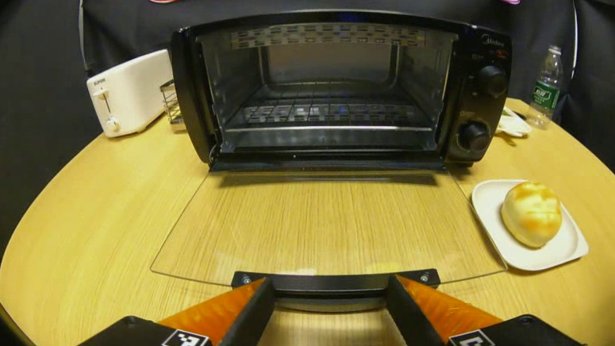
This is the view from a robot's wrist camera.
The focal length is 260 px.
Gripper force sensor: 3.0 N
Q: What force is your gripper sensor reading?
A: It reads 3.0 N.
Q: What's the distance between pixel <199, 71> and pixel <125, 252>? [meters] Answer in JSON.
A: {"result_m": 0.223}
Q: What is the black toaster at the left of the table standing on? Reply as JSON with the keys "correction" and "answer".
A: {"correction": "The toaster at the left is white, not black.", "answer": "It is standing on the wooden table."}
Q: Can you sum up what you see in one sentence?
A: A black toaster oven stands on a wooden table with its glass door open, with a white toaster to the left and a bun on a white plate and a plastic bottle to the right.
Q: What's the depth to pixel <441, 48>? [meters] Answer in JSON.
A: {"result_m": 0.191}
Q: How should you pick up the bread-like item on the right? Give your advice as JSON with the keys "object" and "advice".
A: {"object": "bun", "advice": "Grip it gently from both sides so it isn't squashed, and lift it straight up without knocking the plate."}
